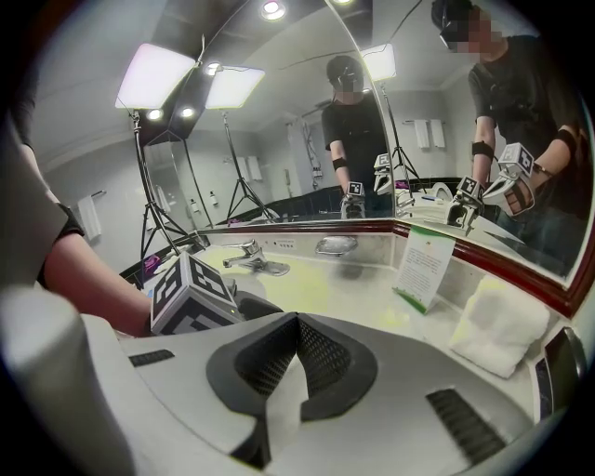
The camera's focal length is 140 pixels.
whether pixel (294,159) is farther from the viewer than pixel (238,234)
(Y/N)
Y
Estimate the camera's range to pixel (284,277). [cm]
Its depth is about 43.0cm.
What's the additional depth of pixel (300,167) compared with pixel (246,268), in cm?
Roughly 145.9cm farther from the camera.
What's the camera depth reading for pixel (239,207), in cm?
Estimated at 180.1cm.
